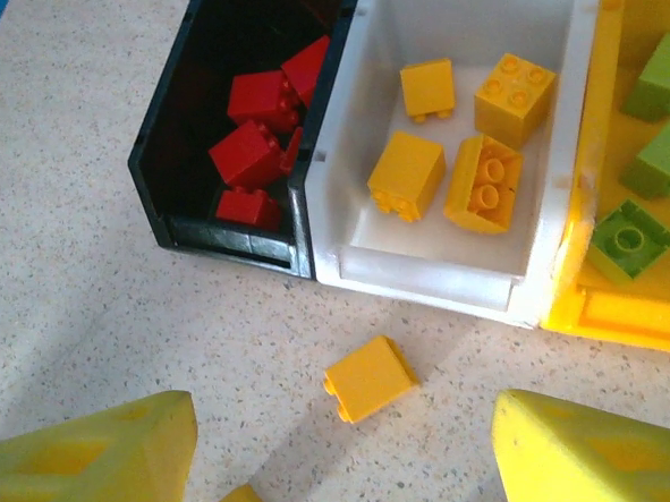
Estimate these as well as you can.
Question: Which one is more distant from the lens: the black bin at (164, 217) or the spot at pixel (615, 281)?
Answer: black bin at (164, 217)

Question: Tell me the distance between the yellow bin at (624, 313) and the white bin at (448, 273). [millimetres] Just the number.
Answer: 80

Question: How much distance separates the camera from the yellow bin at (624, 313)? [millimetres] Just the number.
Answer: 198

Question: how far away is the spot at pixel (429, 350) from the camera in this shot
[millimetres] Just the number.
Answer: 259

